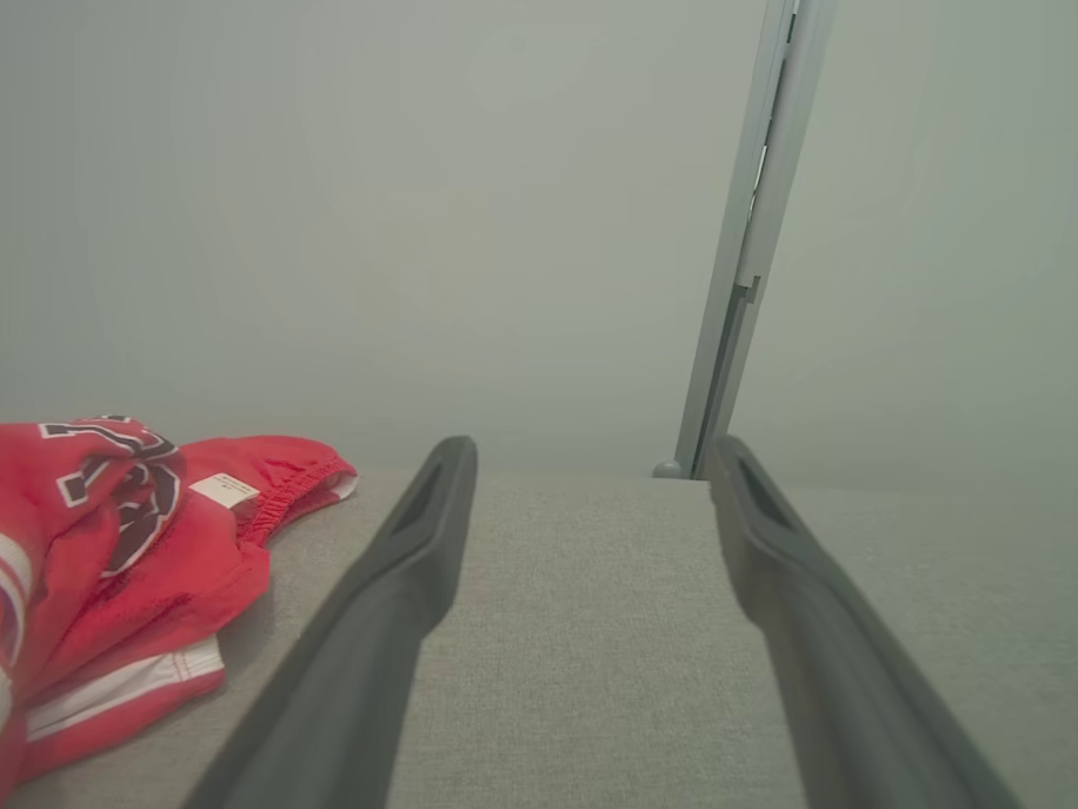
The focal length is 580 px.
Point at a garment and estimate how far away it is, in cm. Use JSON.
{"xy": [54, 575], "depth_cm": 20.6}
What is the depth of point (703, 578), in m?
0.355
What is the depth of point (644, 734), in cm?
24.9
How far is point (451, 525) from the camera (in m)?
0.088
